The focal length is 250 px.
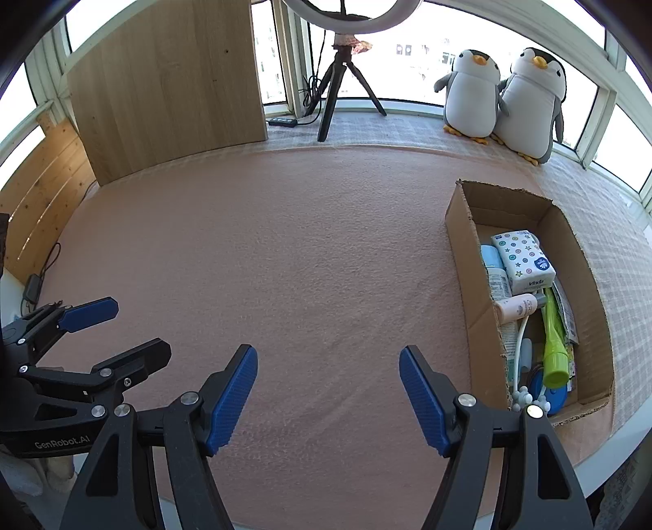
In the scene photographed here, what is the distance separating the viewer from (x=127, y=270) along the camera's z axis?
29.1cm

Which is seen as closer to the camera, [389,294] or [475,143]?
[389,294]

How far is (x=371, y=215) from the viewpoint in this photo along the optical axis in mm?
301

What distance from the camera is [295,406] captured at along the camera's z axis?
0.199 m

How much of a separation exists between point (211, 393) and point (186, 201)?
379 millimetres

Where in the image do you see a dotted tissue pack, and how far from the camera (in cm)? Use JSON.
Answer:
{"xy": [523, 261], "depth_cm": 19.7}

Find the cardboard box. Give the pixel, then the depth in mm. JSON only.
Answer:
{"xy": [460, 228], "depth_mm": 235}

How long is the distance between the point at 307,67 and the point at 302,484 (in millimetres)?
658

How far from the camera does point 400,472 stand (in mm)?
162

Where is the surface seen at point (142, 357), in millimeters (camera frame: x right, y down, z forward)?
(-106, 42, 111)

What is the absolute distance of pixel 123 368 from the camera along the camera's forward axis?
96 mm

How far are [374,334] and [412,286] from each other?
66 millimetres

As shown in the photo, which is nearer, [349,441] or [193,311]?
[349,441]

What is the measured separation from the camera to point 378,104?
1.422ft

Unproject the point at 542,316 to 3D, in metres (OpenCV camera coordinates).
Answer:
(0.223, 0.035, 0.187)

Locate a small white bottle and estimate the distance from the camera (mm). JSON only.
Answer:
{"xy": [518, 306], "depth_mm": 170}

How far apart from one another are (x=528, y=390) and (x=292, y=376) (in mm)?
234

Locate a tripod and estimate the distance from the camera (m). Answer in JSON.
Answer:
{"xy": [334, 84], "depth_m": 0.347}

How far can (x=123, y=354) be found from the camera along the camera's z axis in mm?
102

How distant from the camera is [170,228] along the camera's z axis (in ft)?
1.061

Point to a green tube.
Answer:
[555,342]

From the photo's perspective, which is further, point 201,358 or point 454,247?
point 454,247
